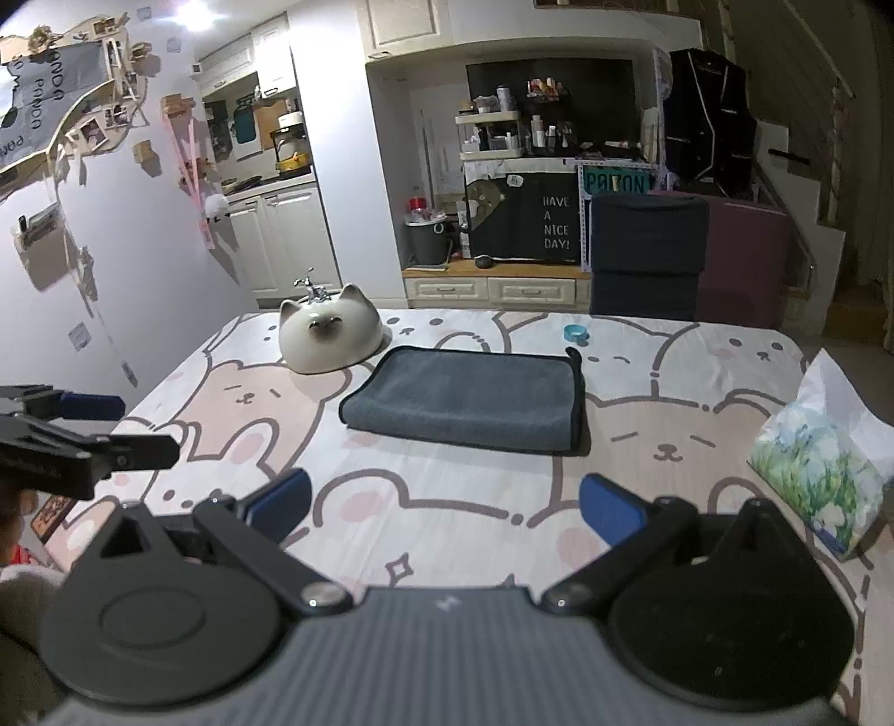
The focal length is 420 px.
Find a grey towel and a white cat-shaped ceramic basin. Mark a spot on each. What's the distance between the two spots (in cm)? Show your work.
Grey towel: pixel (504, 401), depth: about 52.4 cm
White cat-shaped ceramic basin: pixel (333, 334), depth: about 62.8 cm
Difference in the image plane: about 26.8 cm
Depth difference = 62.8 - 52.4 = 10.4 cm
Distance = sqrt(difference in the image plane^2 + depth difference^2) = sqrt(26.8^2 + 10.4^2) = 28.7 cm
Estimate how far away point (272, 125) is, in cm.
240.7
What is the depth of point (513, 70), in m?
1.853
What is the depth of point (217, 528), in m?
0.073
